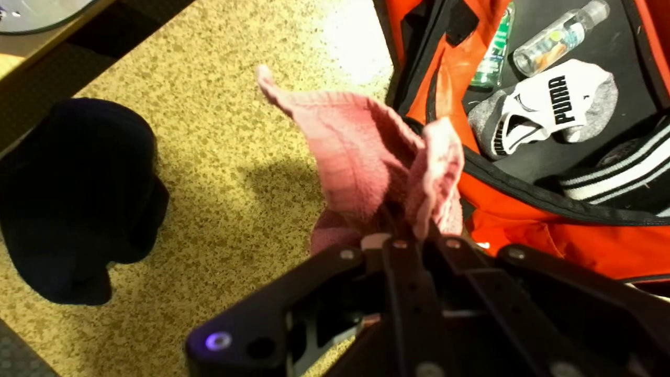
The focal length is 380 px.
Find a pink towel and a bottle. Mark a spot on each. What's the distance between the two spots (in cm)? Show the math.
Pink towel: at (382, 165), depth: about 15.9 cm
Bottle: at (561, 37), depth: about 39.3 cm
Gap across the image: about 25.7 cm
Depth gap = 39.3 - 15.9 = 23.4 cm
Distance = sqrt(gap across the image^2 + depth gap^2) = sqrt(25.7^2 + 23.4^2) = 34.8 cm
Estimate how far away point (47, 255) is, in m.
0.37
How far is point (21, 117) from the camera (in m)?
1.21
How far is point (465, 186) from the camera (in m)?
0.36
